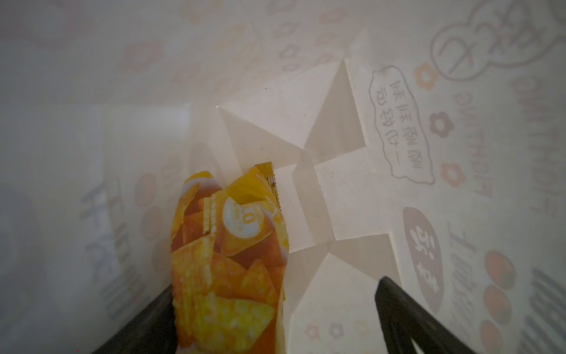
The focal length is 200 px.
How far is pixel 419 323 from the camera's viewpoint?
0.066 metres

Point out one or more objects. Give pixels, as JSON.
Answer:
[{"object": "yellow-orange snack packet", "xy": [229, 260]}]

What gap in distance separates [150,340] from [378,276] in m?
0.196

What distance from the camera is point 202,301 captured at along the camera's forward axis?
7.1cm

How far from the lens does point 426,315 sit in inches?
2.73

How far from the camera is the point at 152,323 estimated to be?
0.219ft

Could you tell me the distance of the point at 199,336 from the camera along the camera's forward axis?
0.224ft

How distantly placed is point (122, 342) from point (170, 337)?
0.071 ft

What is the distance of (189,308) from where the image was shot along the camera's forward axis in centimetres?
7.1

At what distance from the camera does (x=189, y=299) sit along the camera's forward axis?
72mm

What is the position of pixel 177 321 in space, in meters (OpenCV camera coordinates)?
(-0.038, 0.051, 0.073)

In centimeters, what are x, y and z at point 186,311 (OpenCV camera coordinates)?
(-3.4, 4.7, 7.1)

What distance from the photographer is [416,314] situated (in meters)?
0.069
